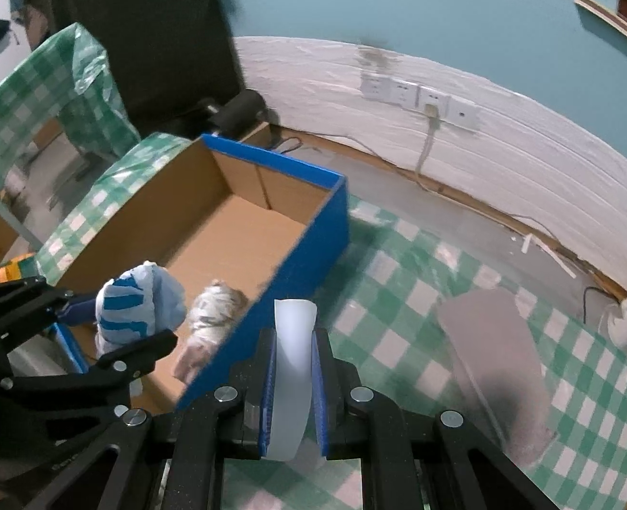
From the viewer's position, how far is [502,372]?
23.2 centimetres

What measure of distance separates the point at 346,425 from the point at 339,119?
0.99m

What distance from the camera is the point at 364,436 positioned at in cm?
6.5

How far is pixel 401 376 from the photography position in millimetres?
280

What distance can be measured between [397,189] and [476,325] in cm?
71.7

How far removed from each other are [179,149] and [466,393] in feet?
2.02

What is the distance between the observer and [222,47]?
826 millimetres

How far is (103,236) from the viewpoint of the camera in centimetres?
29.3

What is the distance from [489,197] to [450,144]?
20.7 cm

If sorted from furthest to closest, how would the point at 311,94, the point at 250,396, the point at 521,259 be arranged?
the point at 311,94
the point at 521,259
the point at 250,396

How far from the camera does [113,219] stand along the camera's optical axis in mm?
298

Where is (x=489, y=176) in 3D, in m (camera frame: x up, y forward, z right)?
(0.230, 0.737, 0.518)

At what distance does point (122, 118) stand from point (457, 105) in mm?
838

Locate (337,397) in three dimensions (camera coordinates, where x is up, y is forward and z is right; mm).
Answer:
(-39, 75, 7)

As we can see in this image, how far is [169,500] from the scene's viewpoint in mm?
36

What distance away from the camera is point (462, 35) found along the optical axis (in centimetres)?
48.1

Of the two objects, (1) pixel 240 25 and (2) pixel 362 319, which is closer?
(2) pixel 362 319

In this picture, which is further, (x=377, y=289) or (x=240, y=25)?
(x=240, y=25)

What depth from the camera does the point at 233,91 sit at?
98.3 cm

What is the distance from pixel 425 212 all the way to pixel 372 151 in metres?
0.27

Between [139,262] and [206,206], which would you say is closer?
[139,262]

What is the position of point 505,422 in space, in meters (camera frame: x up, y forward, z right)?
(-0.156, 0.204, 0.187)

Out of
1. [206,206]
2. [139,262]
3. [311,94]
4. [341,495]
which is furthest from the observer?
[311,94]
